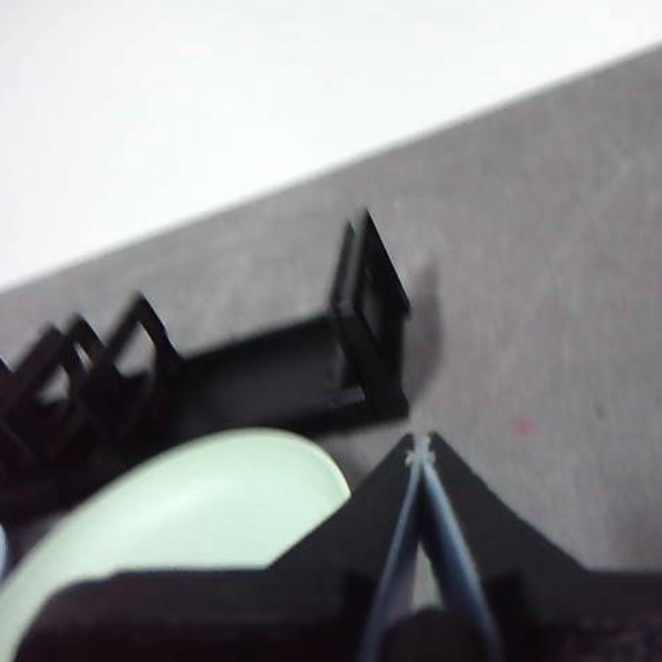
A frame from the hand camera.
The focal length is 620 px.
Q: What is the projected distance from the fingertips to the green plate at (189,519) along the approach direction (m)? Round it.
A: 0.17
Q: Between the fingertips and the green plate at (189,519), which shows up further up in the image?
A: The fingertips
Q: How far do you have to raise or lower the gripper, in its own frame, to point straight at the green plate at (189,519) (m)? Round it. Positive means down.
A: 0.15
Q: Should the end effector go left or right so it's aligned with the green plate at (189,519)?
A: left
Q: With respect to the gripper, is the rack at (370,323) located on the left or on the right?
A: left
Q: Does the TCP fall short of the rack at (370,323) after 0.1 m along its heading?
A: Yes
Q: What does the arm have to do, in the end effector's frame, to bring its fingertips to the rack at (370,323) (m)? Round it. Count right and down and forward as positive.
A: (-0.03, 0.05, 0.21)
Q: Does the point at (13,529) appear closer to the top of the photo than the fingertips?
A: No
